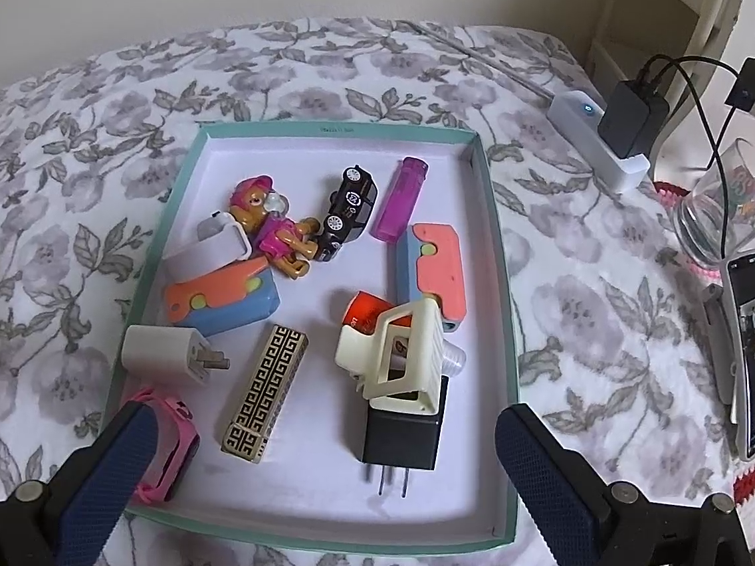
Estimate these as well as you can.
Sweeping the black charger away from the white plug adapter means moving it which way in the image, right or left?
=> right
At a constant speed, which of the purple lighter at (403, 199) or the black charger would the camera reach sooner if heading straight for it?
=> the black charger
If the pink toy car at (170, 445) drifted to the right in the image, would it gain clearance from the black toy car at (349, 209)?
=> no
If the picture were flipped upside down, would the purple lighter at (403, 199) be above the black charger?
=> no
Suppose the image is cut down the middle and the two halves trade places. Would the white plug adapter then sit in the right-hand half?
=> yes
